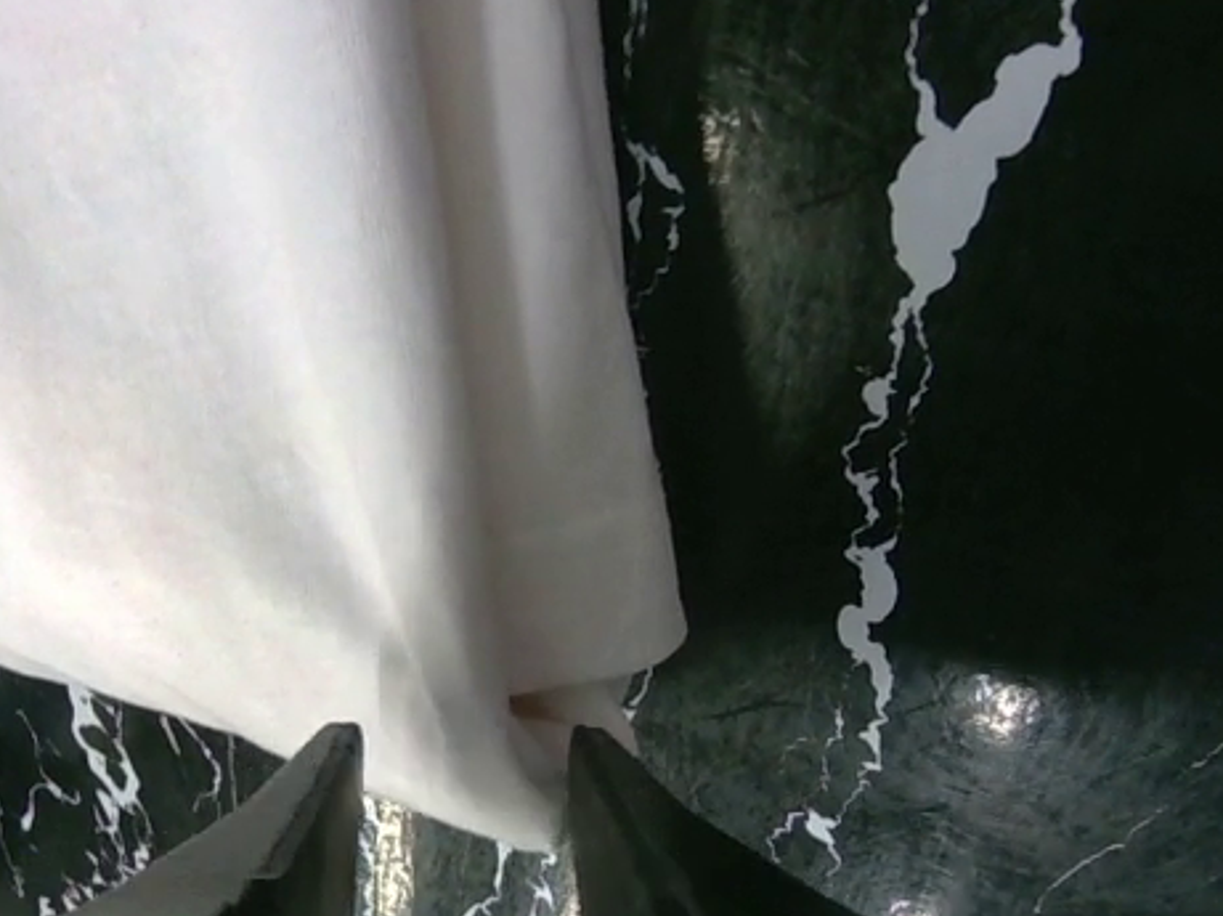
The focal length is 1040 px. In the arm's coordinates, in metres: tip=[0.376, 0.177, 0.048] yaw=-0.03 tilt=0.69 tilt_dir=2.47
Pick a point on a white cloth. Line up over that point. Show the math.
White cloth: at (149, 319)
Spot straight below the gripper: (462, 746)
Offset right in the picture ≈ -0.056 m
Offset up in the picture ≈ 0.054 m
Picture right, in the arm's axes = (cos(yaw), sin(yaw)) = (cos(-0.03), sin(-0.03)) = (1.000, -0.030)
Picture up, in the arm's axes = (-sin(yaw), cos(yaw)) = (0.030, 1.000)
Move = offset right × picture right + offset up × picture up = -0.056 × (1.000, -0.030) + 0.054 × (0.030, 1.000) = (-0.054, 0.056) m
Goal = tip + move = (0.376, 0.177) + (-0.054, 0.056) = (0.322, 0.233) m
Distance to move = √((-0.054)² + 0.056²) = 0.078 m
Lined up before the move (within 0.02 m)? 0.078 ≥ 0.02, so no
